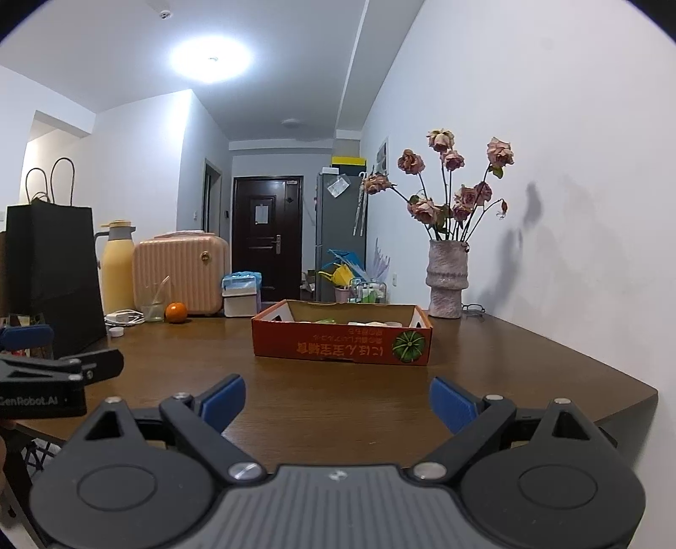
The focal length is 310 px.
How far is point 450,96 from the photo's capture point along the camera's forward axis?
1186 millimetres

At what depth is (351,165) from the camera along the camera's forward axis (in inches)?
133.95

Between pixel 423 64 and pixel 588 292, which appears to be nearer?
pixel 588 292

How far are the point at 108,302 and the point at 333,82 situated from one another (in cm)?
308.2

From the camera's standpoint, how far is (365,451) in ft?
0.99

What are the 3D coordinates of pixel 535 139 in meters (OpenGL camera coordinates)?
(0.565, 0.478, -0.686)

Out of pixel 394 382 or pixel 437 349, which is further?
pixel 437 349

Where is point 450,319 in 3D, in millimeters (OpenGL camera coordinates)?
(334, -46, -917)

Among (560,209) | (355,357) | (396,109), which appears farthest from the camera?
(396,109)

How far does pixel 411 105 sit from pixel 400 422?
2059 millimetres

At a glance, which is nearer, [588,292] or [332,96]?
[588,292]

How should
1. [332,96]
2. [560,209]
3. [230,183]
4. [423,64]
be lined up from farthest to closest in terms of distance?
[230,183] > [332,96] > [423,64] > [560,209]

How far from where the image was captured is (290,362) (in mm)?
550

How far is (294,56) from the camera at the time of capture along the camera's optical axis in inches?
85.30

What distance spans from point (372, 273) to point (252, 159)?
10.647 ft

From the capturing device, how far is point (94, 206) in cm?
256.4

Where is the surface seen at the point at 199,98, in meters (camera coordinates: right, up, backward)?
(-1.626, 2.385, -2.780)

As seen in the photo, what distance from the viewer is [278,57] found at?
2.16 metres

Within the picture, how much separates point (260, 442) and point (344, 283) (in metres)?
2.80

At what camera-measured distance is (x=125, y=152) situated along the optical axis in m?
2.54

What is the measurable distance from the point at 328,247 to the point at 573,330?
302.2 centimetres

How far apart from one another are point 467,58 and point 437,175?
651 millimetres

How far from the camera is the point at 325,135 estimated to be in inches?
172.71
